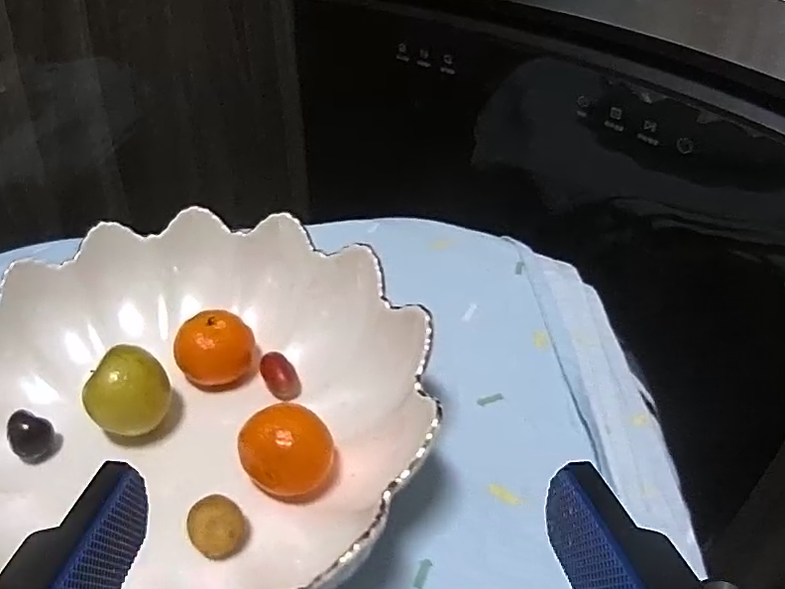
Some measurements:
(1) A mislabeled point sits on the green fruit at (126, 395) although it was supposed to mark the small red tomato at (280, 377). Is the mistake an offset to the left or right?
Solution: Left.
(2) If x-coordinates increased from the right edge toward the left edge, would the small red tomato at (280, 377) have a higher x-coordinate than the glossy dark round cherry at (32, 435)?
Solution: No.
(3) If the glossy dark round cherry at (32, 435) gets towed away from the middle of the image, which side goes last, right or left?
Solution: Right.
(4) If the green fruit at (126, 395) were pushed directly toward the centre of the photo, which way would it move in the image, left or right?
Solution: Right.
